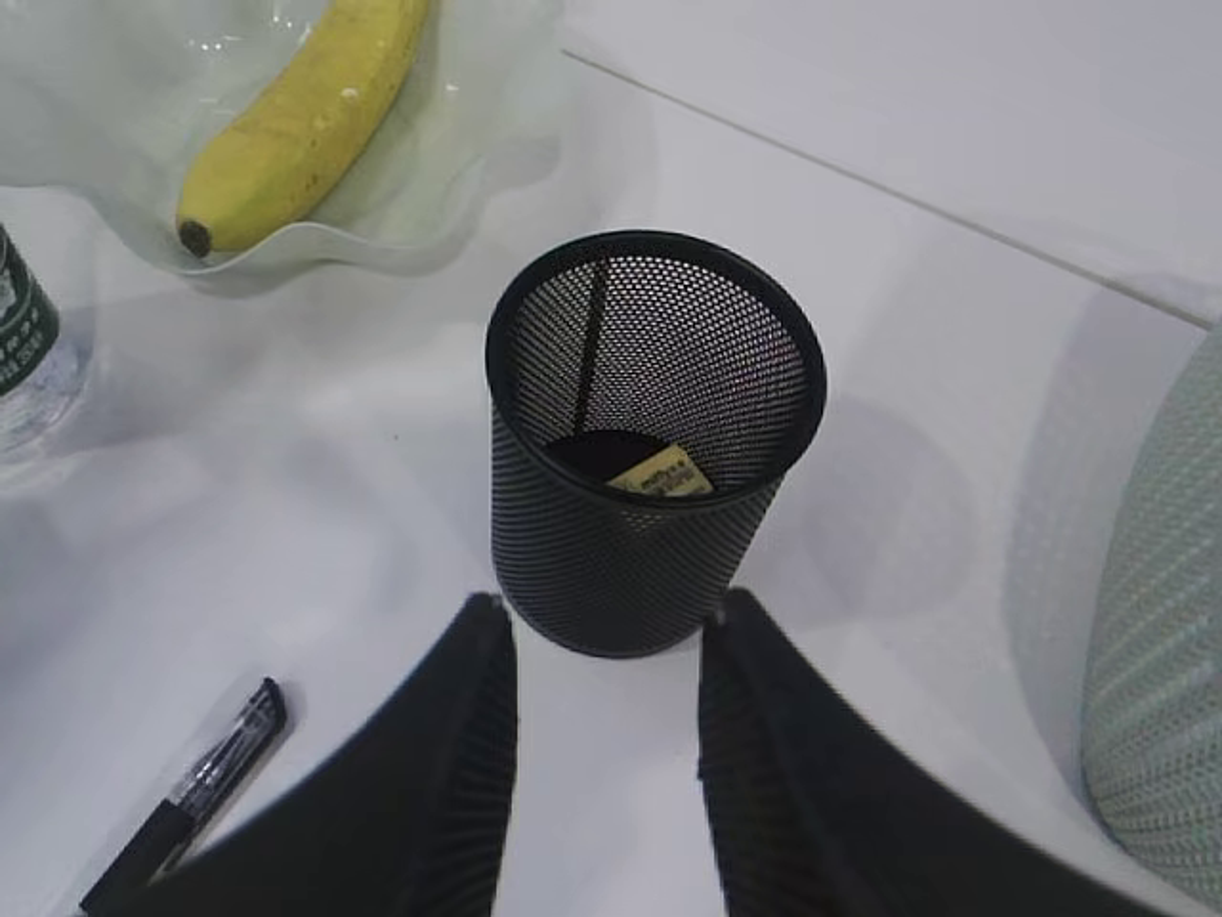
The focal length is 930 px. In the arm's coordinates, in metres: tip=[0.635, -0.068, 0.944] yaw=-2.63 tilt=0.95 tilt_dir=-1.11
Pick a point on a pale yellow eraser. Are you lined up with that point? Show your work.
Pale yellow eraser: at (663, 476)
Spot straight below the gripper: (557, 804)
Offset right in the picture: about 0.032 m
Offset up in the picture: about 0.099 m
Picture right, in the arm's axes = (cos(yaw), sin(yaw)) = (cos(-2.63), sin(-2.63)) = (-0.872, -0.490)
Picture up, in the arm's axes = (-sin(yaw), cos(yaw)) = (0.490, -0.872)
Move = offset right * picture right + offset up * picture up = 0.032 * (-0.872, -0.490) + 0.099 * (0.490, -0.872) = (0.021, -0.102) m
New position = tip + move = (0.635, -0.068) + (0.021, -0.102) = (0.656, -0.170) m
Length of the move = sqrt(0.021^2 + (-0.102)^2) = 0.104 m
Lined up (within 0.02 m)? 0.104 >= 0.02, so no
